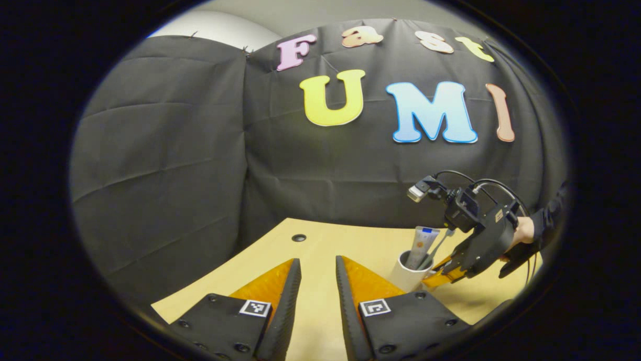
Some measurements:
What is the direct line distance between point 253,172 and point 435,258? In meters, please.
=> 1.118 meters
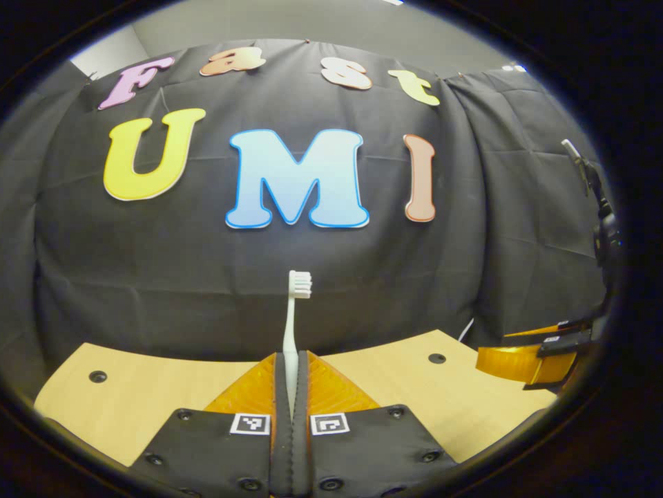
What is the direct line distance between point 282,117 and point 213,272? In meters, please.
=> 0.592 meters
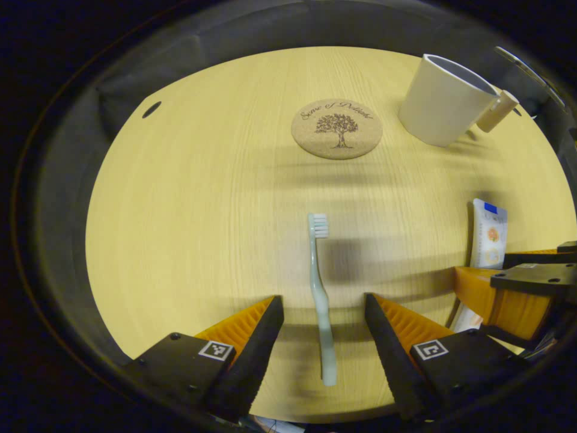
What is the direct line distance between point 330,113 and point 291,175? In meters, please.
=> 0.099 meters
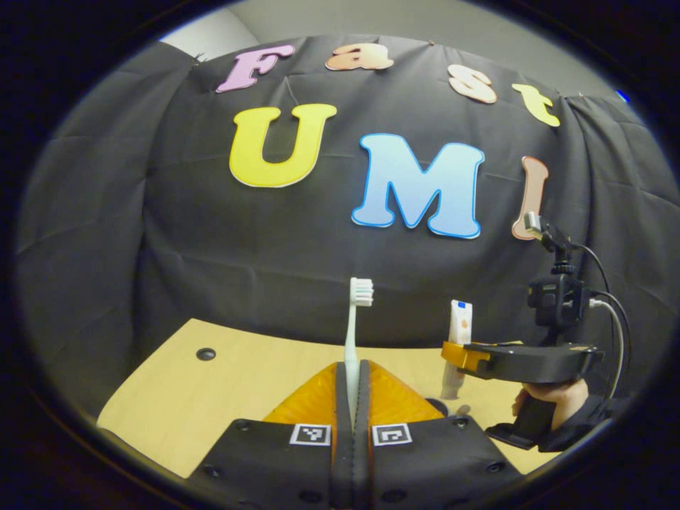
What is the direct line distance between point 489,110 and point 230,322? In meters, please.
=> 1.407 meters
